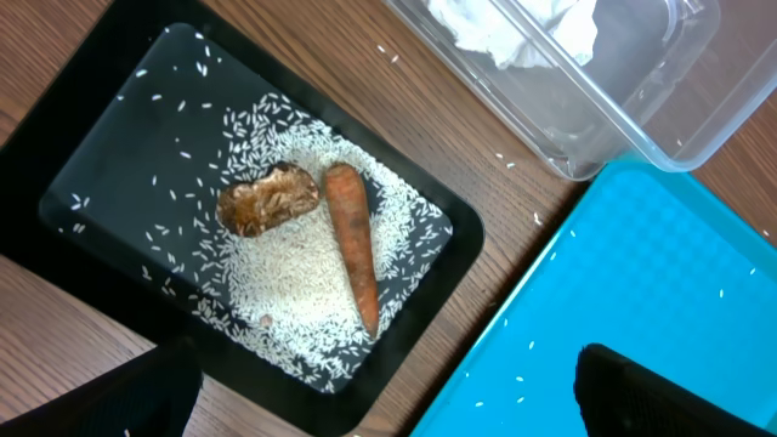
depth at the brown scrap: 0.260 m.
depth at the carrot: 0.270 m.
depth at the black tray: 0.263 m.
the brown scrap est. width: 0.033 m.
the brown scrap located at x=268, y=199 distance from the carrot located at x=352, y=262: 0.070 m.
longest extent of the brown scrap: 0.066 m.
